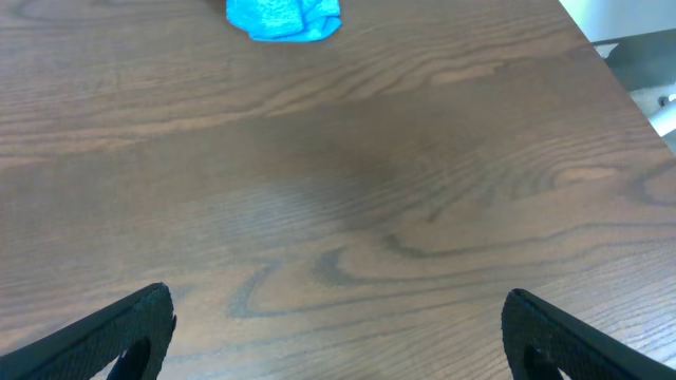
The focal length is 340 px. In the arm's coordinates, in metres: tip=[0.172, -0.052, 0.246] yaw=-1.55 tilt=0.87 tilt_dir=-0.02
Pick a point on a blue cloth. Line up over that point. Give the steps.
Blue cloth: at (278, 20)
Where the gripper would land: (320, 337)
Error right in the picture ≈ -0.066 m
Error up in the picture ≈ 0.376 m
Picture right, in the arm's axes = (cos(yaw), sin(yaw)) = (cos(-1.55), sin(-1.55)) = (0.021, -1.000)
Picture up, in the arm's axes = (-sin(yaw), cos(yaw)) = (1.000, 0.021)
Move = error right * picture right + error up * picture up = -0.066 * (0.021, -1.000) + 0.376 * (1.000, 0.021) = (0.375, 0.074) m
Goal = tip + move = (0.172, -0.052) + (0.375, 0.074) = (0.547, 0.022) m
Length of the move = sqrt(0.375^2 + 0.074^2) = 0.382 m
Lined up before moving (within 0.02 m)? 0.382 >= 0.02, so no
